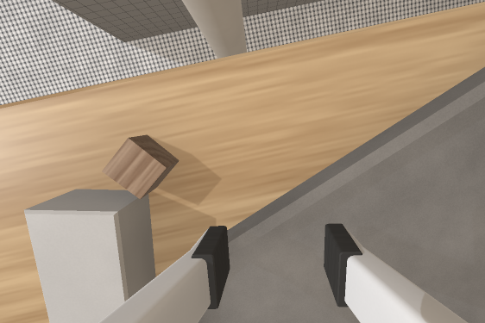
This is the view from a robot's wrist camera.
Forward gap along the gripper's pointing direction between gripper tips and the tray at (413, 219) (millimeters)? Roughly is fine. 27 mm
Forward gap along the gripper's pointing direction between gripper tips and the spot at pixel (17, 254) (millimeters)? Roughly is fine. 13 mm
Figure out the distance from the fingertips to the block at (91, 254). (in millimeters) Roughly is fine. 84 mm
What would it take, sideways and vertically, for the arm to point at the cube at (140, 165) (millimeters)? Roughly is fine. 63 mm to the left, 42 mm up
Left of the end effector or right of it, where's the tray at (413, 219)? Right
